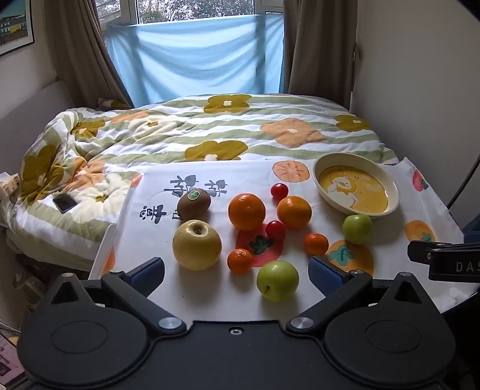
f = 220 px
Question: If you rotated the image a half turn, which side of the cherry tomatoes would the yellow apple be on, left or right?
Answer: right

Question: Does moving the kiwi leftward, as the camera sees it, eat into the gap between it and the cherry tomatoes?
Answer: no

